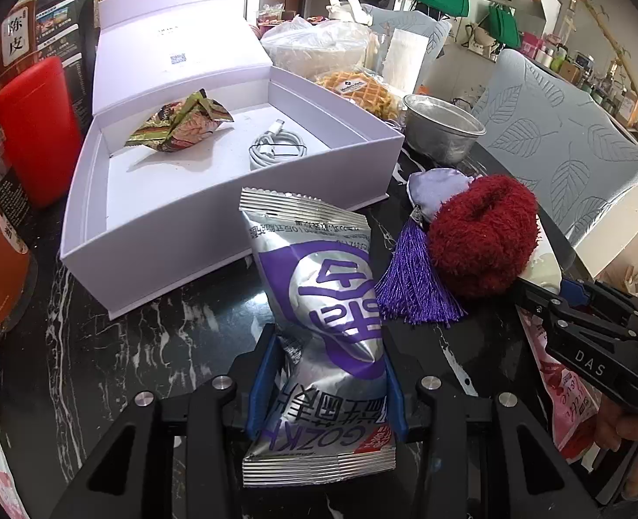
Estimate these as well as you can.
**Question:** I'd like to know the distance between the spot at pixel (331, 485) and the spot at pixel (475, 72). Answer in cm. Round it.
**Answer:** 245

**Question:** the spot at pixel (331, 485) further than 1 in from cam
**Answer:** yes

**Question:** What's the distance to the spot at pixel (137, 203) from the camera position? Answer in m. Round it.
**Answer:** 0.18

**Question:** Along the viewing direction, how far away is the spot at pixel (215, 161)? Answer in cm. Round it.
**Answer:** 21

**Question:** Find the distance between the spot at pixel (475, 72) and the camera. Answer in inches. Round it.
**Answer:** 58

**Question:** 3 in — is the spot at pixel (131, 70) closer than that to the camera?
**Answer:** no

